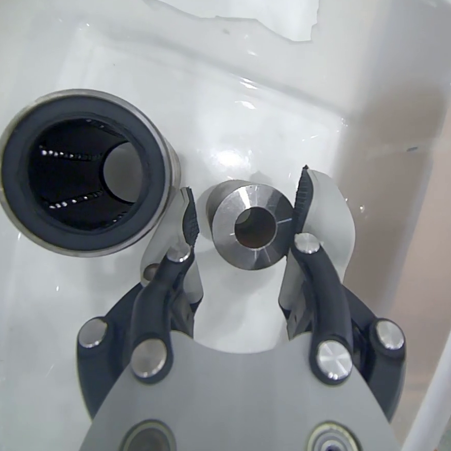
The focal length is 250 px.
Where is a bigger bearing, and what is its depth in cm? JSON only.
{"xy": [153, 169], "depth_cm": 7.8}
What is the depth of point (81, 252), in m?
0.076
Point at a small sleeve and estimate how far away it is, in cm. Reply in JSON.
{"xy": [261, 203], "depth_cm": 10.5}
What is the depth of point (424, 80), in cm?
10.6
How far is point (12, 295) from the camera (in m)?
0.133
